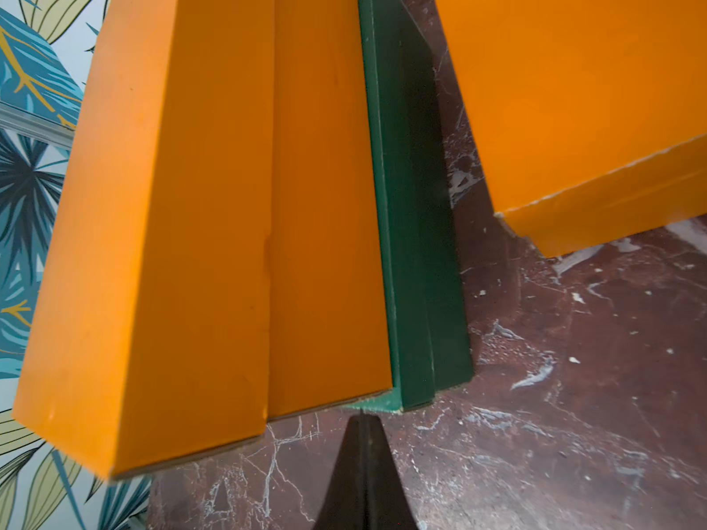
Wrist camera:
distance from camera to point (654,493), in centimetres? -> 17.0
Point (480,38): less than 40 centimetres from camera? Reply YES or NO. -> YES.
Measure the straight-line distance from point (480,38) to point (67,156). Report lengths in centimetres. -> 86.6
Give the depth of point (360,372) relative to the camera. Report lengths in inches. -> 5.5
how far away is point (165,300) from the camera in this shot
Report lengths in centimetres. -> 8.1
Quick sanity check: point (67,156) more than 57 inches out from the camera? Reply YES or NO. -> NO.
